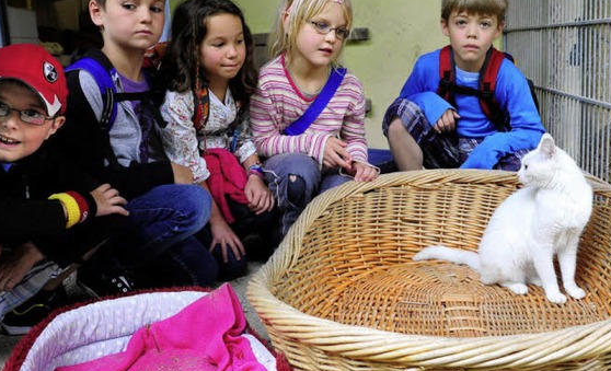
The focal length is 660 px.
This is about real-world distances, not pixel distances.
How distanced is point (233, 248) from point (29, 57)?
841 mm

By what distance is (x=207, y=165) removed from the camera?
2.07 meters

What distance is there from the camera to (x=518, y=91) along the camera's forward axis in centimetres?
220

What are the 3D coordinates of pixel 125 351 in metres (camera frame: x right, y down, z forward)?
(-0.42, 0.38, 1.53)

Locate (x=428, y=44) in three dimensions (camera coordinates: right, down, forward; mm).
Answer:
(640, -734, 3380)

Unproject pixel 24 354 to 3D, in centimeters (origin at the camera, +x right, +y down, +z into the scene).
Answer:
(-56, 33, 131)

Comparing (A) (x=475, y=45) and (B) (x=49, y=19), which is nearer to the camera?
(A) (x=475, y=45)

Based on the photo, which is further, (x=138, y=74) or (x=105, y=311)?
(x=138, y=74)

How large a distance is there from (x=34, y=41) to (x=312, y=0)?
1844mm

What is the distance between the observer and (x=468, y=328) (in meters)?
1.48

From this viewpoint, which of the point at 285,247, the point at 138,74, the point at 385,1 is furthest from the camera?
the point at 385,1

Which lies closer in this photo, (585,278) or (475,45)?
(585,278)

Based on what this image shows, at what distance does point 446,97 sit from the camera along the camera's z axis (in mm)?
2321

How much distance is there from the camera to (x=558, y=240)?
1446 millimetres

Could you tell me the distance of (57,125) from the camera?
1.52m

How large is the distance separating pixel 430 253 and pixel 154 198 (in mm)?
787

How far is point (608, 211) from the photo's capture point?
1.63m

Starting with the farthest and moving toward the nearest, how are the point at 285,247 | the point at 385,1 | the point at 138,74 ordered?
the point at 385,1 > the point at 138,74 > the point at 285,247

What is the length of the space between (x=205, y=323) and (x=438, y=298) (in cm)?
57

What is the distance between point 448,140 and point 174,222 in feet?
3.40

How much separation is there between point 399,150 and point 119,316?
3.80ft

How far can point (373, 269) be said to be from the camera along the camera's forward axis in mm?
1834

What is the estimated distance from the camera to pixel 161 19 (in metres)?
1.87
